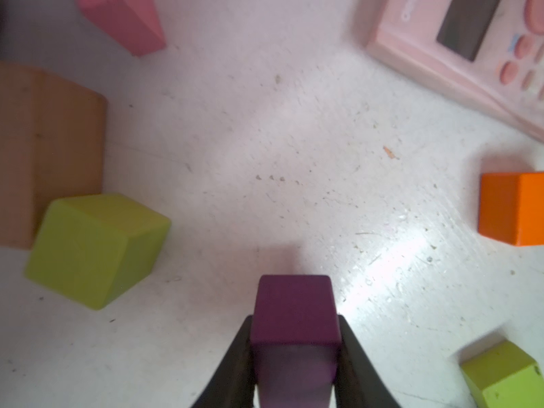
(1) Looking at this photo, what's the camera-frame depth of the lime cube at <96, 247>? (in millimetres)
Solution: About 85mm.
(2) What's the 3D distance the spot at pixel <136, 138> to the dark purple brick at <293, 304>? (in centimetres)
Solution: About 9.5cm.
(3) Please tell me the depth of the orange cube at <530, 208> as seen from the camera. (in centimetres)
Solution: About 8.4cm.
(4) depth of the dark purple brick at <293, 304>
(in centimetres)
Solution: About 8.2cm.
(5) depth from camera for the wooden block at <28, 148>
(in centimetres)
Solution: About 8.2cm.
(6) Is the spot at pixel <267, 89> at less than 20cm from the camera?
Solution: Yes.
